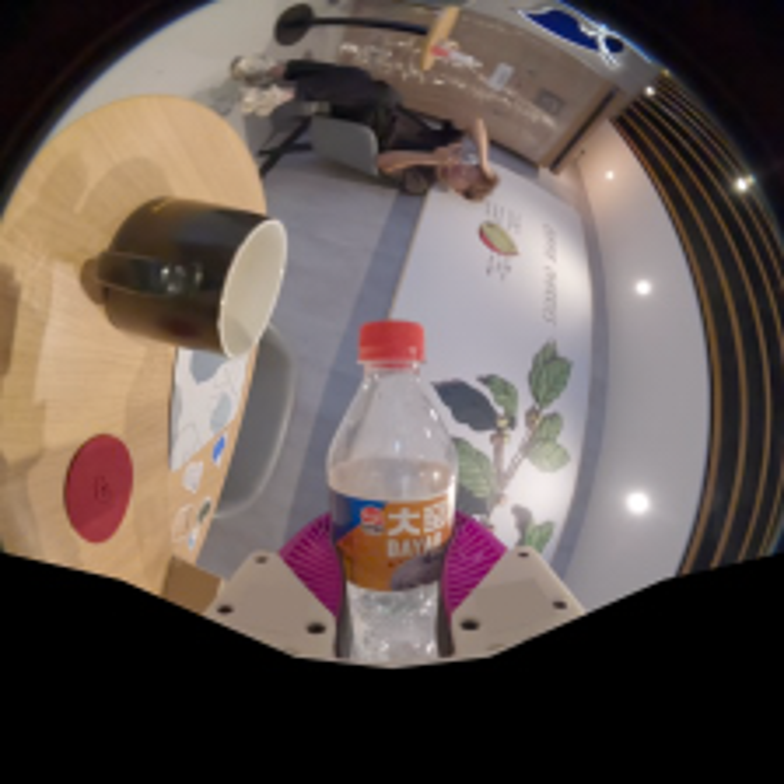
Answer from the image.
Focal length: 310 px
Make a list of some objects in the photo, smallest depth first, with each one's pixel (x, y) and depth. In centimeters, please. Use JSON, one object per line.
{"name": "black mug", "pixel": [194, 274], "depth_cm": 11.4}
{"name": "gray chair", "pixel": [271, 400], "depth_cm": 108.4}
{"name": "gray chair", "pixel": [351, 145], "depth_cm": 115.2}

